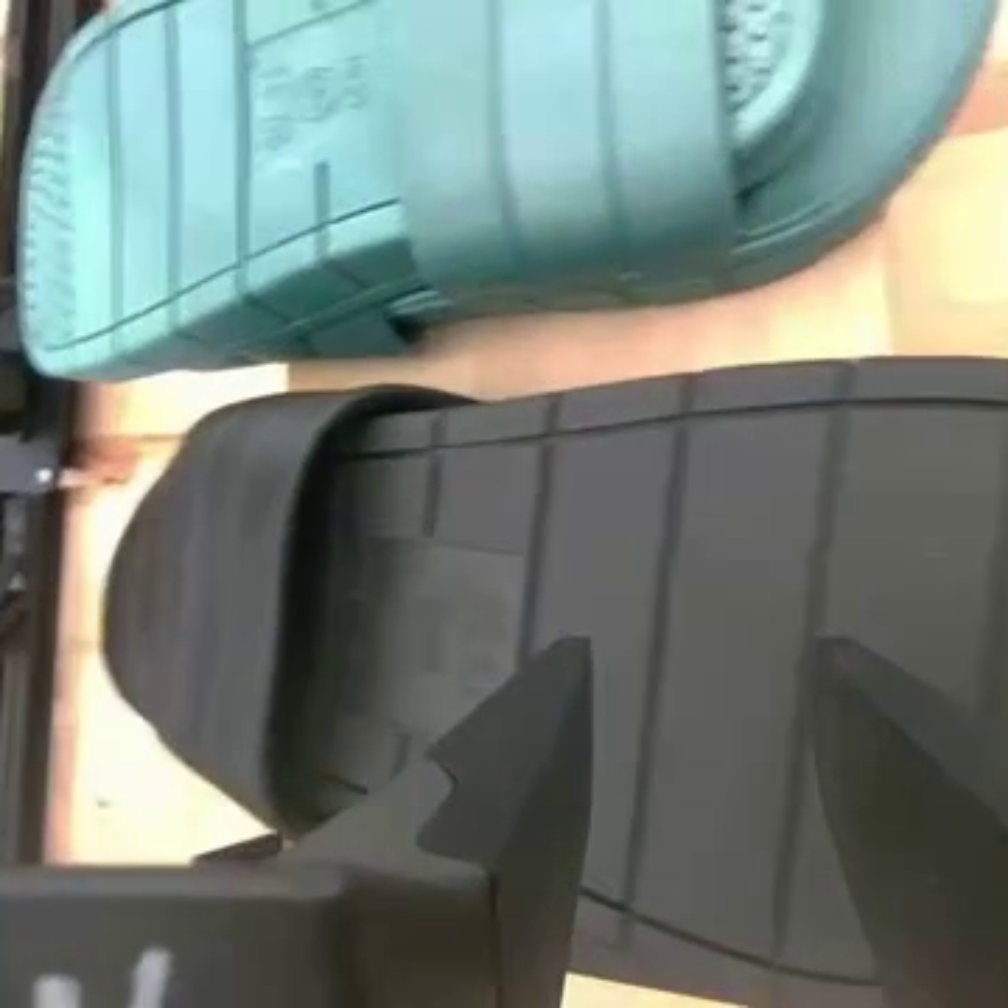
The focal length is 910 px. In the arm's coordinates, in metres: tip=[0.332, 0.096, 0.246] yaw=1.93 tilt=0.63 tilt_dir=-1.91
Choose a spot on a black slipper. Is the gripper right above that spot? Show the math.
Black slipper: at (718, 586)
Spot straight below the gripper: (836, 627)
Offset right in the image ≈ -0.021 m
Offset up in the image ≈ 0.006 m
Image right, in the arm's axes = (cos(yaw), sin(yaw)) = (cos(1.93), sin(1.93)) = (-0.352, 0.936)
Image up, in the arm's axes = (-sin(yaw), cos(yaw)) = (-0.936, -0.352)
Move = offset right · image right + offset up · image up = -0.021 · (-0.352, 0.936) + 0.006 · (-0.936, -0.352) = (0.002, -0.022) m
Target = tip + move = (0.332, 0.096) + (0.002, -0.022) = (0.334, 0.074) m
Distance to move = √(0.002² + (-0.022)²) = 0.022 m
Lined up (within 0.02 m)? 0.022 ≥ 0.02, so no
